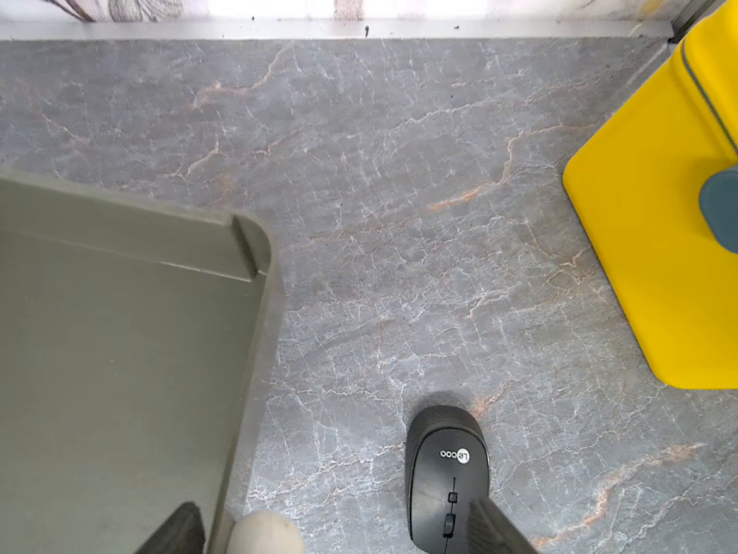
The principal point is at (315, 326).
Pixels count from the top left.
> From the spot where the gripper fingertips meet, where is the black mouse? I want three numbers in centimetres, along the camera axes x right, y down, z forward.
(8.2, 3.9, 16.3)
